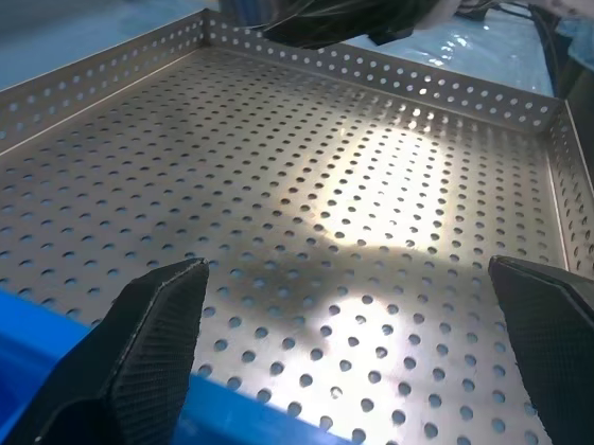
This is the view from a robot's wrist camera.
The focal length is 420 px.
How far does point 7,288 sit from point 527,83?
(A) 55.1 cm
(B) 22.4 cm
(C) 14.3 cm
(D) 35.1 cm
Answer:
A
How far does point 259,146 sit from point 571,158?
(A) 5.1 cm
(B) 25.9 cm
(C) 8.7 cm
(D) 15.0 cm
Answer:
B
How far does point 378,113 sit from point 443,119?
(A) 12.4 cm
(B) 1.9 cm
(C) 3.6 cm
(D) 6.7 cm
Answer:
D
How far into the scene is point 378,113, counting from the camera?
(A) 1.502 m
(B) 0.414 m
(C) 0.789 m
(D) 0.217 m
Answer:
B
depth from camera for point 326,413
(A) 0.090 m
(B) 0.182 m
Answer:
B
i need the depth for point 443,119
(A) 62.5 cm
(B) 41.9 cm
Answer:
B
